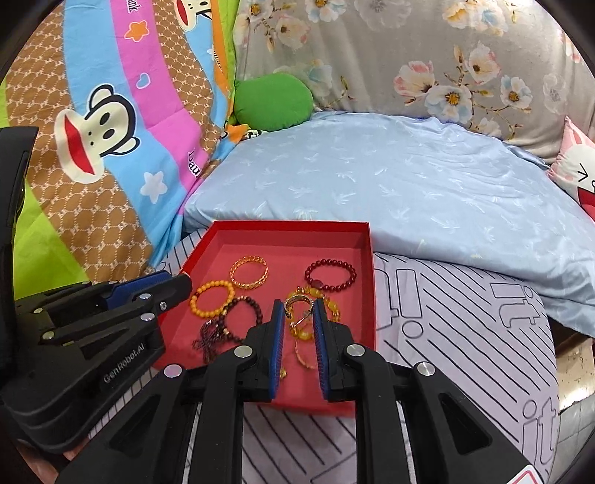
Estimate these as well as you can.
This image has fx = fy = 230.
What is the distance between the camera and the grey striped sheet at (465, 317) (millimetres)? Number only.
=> 223
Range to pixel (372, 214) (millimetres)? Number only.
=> 343
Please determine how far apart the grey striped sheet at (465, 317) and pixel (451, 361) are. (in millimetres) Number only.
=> 66
